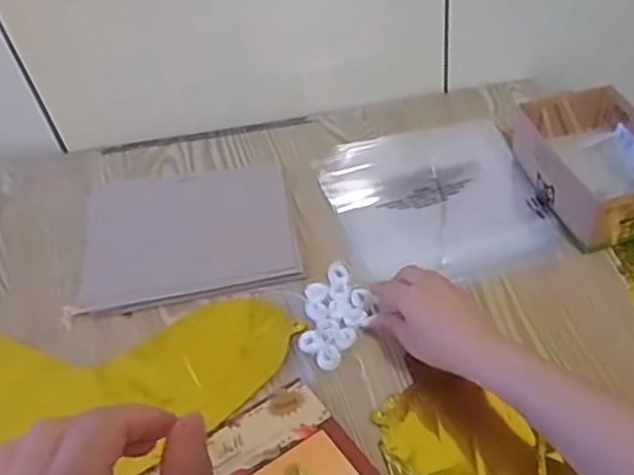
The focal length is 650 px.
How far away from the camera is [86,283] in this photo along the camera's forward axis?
2.190 ft

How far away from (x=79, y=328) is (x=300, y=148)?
32.0cm

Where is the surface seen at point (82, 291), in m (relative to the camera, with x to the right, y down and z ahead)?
(-0.207, 0.054, 0.666)

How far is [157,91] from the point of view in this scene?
0.830 meters

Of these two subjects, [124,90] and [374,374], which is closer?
[374,374]

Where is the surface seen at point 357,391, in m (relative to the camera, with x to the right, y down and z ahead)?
(0.036, 0.132, 0.550)

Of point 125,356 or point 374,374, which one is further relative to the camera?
point 125,356

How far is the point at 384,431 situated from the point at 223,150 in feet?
1.431

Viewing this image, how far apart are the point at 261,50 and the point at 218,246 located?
0.257 metres

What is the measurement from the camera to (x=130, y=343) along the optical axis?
631 mm

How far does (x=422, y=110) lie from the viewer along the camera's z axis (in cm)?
85.3

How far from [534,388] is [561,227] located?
11.89 inches

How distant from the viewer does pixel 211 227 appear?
727 millimetres

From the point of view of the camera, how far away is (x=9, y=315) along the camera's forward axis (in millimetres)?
667

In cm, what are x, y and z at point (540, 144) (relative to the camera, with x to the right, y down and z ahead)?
(24.0, -10.1, 67.4)

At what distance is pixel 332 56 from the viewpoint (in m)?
0.835

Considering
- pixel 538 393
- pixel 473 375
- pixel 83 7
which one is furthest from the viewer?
pixel 83 7

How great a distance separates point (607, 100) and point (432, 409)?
44.8 cm

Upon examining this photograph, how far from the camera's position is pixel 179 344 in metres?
0.639

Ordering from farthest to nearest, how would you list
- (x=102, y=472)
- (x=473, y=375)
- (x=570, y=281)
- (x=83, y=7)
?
(x=83, y=7)
(x=570, y=281)
(x=473, y=375)
(x=102, y=472)

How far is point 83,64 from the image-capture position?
0.791m

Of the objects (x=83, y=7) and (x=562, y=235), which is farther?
(x=83, y=7)

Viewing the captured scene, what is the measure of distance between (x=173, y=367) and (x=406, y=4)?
1.621 ft
